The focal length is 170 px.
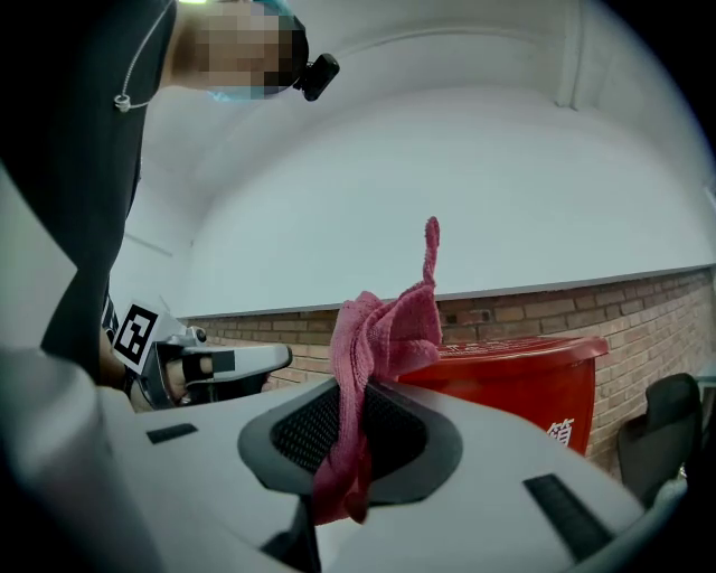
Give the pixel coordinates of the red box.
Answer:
(526,376)

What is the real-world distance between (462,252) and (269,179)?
1.230 metres

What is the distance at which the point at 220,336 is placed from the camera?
988mm

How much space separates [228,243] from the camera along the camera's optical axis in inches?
37.40

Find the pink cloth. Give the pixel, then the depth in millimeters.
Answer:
[375,347], 103 millimeters

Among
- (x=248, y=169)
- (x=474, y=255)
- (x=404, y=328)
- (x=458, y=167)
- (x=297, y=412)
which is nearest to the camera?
(x=297, y=412)

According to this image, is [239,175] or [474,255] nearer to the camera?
[474,255]

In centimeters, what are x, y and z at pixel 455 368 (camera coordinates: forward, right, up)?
(15.8, 10.9, -8.4)

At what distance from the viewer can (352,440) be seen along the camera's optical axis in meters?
0.087

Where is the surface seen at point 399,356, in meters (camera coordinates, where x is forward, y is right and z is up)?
(0.109, 0.030, -0.044)

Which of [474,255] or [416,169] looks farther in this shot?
[416,169]

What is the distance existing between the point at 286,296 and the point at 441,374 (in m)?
0.607

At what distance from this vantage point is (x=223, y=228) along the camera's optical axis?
1.039 meters

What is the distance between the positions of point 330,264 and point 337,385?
1.741ft

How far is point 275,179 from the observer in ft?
3.028

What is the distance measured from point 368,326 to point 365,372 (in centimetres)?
2.8

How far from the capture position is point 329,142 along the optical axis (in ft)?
2.757

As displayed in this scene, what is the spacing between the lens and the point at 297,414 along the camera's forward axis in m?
0.062

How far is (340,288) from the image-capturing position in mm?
553
